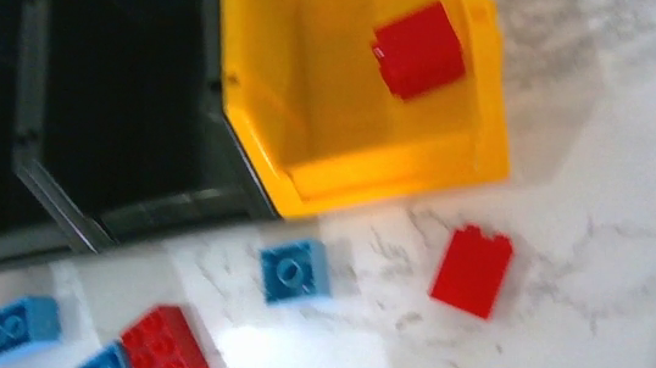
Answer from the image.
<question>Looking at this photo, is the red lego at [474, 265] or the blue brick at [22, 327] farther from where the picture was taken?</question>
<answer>Of the pair the red lego at [474, 265] and the blue brick at [22, 327], the one farther out is the blue brick.</answer>
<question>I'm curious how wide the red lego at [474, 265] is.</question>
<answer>The red lego at [474, 265] is roughly 3 cm across.</answer>
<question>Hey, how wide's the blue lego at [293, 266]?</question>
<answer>A gripper closing on the blue lego at [293, 266] needs an opening of about 3 cm.</answer>
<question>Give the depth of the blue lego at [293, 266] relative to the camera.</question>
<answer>Looking through the camera, the blue lego at [293, 266] is about 26 cm away.</answer>
